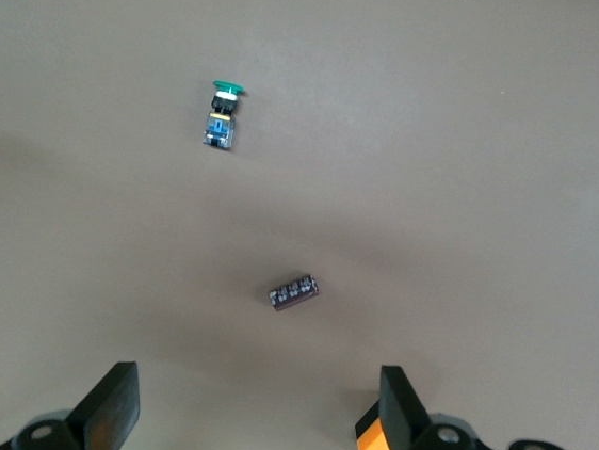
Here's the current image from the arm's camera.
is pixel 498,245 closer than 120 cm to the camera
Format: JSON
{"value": true}
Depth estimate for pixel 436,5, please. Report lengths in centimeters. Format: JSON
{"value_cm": 49.9}
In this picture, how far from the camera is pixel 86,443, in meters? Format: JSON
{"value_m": 0.112}
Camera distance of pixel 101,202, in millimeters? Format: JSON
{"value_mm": 555}
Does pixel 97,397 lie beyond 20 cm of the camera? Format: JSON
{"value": false}
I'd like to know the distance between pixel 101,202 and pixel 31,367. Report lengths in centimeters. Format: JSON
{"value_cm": 28.5}
